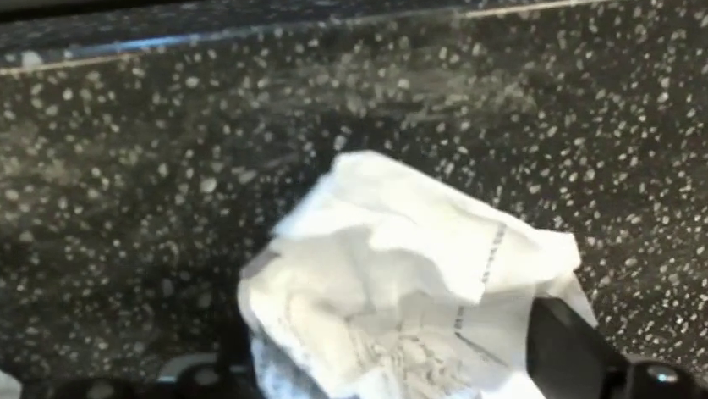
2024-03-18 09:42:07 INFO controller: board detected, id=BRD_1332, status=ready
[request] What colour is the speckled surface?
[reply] The speckled surface is black or dark grey with pale flecks.
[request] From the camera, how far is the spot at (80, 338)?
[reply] Around 5.8 inches.
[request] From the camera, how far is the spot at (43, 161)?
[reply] Around 5.0 inches.
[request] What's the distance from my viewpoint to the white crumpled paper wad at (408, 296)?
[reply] Around 5.7 inches.
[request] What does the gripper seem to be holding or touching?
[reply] Apparently the crumpled paper
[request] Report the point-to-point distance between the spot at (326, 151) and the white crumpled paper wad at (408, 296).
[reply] Around 1.5 inches.
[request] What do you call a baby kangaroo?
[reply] A joey
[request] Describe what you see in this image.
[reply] A crumpled piece of white paper with some dark print on it rests on a dark, speckled surface. Dark parts of what looks like a gripper show along the bottom edge, and the picture is somewhat blurry.
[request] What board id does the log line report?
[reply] The board id in the log line is BRD_1332.
